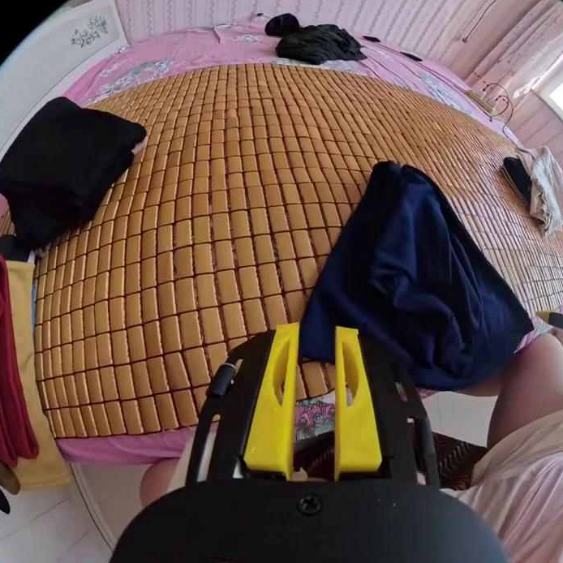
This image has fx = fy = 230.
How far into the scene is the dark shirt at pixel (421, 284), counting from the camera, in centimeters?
26.5 cm
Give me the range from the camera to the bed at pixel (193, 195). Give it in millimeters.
292 mm
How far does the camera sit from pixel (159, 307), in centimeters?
23.6 cm
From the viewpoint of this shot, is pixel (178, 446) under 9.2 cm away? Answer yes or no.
no
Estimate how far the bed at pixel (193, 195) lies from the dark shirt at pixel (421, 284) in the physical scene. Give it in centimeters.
32.3 cm
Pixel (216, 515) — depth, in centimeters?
3.5 cm
